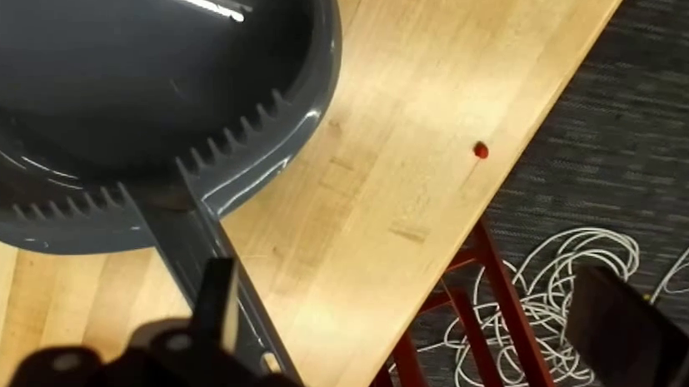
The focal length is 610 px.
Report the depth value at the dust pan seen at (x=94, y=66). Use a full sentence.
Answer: Along the camera's viewing axis, the dust pan seen at (x=94, y=66) is 0.31 m out.
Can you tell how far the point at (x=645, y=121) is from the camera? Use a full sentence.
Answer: From the viewpoint of this photo, the point at (x=645, y=121) is 1.54 m away.
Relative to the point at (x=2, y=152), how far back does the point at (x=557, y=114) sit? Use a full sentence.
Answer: The difference in camera distance, the point at (x=557, y=114) minus the point at (x=2, y=152), is 1.19 m.
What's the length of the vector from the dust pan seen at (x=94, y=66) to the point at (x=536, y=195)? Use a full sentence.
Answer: The direct distance between the dust pan seen at (x=94, y=66) and the point at (x=536, y=195) works out to 1.45 m.
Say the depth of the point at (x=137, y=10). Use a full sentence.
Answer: The photo places the point at (x=137, y=10) at a depth of 0.30 m.
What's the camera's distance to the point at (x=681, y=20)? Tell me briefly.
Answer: The point at (x=681, y=20) is at a depth of 1.42 m.
